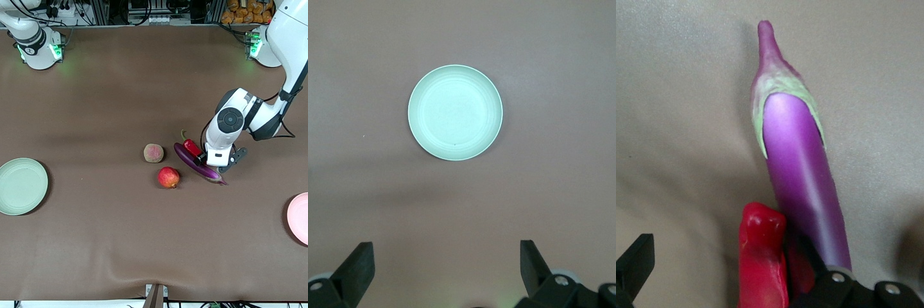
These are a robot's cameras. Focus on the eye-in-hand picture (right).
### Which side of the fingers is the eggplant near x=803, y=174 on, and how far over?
Right: 42 millimeters.

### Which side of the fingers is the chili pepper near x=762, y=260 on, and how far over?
Right: 22 millimeters.

